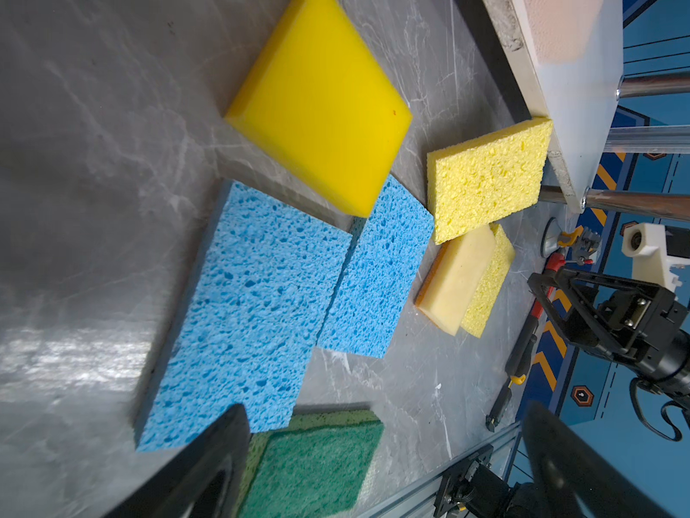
- Which way in the onboard image, up or down, gets the tool pointing at the green sponge near <309, 461>?
- down
- Which way in the onboard image, up or down, gets the tool pointing at the yellow foam sponge near <484, 173>?
- up
- Is the tool tip left of the yellow foam sponge near <484, 173>? (yes/no)
- yes
- From where this photo was taken, how far away is the green sponge near <309, 461>?
- 7.8 inches
- Still short of the yellow foam sponge near <484, 173> after the jaws advance 6 inches straight ahead? (yes/no)
- yes
- Test item: indicate whether the green sponge near <309, 461> is located left or right of the gripper.
- left
- How far does the arm still need to advance before the fingertips are even with the bright yellow sponge near <479, 310>?
- 9.1 inches
- Right or left: which way to slide the gripper toward the bright yellow sponge near <479, 310>?
- right
